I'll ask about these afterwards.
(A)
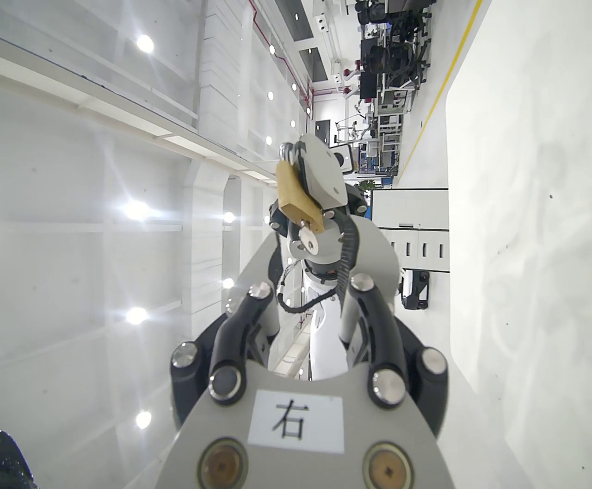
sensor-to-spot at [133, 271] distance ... 3.21 meters
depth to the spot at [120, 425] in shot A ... 2.91 meters
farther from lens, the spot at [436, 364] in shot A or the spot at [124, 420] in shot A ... the spot at [124, 420] in shot A
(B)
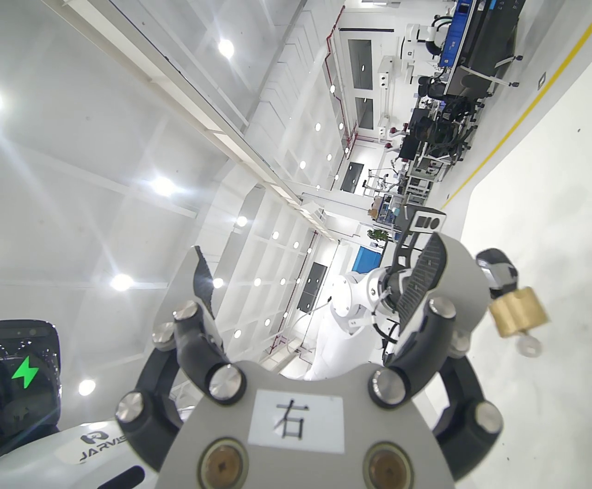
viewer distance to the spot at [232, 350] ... 5.71 meters
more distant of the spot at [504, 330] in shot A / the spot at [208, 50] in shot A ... the spot at [208, 50] in shot A
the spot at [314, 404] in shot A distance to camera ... 0.06 meters
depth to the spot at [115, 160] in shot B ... 2.73 meters
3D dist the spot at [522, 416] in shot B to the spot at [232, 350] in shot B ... 6.49 meters
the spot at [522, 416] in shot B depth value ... 0.24 meters
